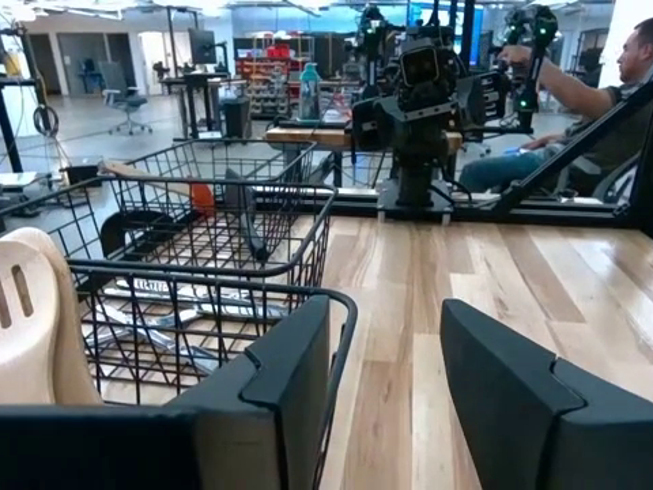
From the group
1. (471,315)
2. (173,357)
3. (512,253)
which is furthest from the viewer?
(512,253)

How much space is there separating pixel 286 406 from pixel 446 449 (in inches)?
9.95

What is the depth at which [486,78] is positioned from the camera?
0.567 m

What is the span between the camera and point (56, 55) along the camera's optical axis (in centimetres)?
424.7

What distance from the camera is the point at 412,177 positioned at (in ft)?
2.155

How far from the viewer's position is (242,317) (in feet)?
1.315

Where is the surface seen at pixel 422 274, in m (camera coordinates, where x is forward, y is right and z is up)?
(0.486, 0.107, -0.033)

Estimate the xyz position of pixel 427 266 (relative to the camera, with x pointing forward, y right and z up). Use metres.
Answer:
(0.503, 0.117, -0.024)

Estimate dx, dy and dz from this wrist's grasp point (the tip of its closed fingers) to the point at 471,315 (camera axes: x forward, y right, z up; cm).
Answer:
(-1.7, 1.5, 0.5)

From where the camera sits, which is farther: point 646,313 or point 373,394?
point 646,313

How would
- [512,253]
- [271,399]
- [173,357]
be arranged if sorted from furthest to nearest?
[512,253] → [173,357] → [271,399]

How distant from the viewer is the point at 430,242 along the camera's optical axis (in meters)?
0.563

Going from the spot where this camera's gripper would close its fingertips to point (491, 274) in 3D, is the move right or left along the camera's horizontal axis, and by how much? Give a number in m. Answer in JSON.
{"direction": "right", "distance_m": 0.169}

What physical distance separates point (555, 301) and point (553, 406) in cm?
42.0

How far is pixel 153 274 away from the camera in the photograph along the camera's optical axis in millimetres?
285

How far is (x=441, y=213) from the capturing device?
637 mm

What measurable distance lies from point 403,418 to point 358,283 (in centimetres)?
18.9

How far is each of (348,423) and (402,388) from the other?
0.052 m

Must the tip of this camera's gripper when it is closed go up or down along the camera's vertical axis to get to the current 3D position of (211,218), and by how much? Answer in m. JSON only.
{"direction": "up", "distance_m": 0.060}

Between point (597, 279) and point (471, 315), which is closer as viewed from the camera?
point (471, 315)

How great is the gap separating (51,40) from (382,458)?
202.06 inches

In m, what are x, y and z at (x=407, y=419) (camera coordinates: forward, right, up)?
(0.300, 0.056, -0.121)

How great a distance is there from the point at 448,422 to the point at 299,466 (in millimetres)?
254

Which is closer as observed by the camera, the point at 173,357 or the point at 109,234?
the point at 173,357

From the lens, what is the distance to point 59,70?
4287 millimetres

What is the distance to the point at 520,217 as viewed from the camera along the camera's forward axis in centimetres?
63.3

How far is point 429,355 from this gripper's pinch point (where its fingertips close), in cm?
27.1
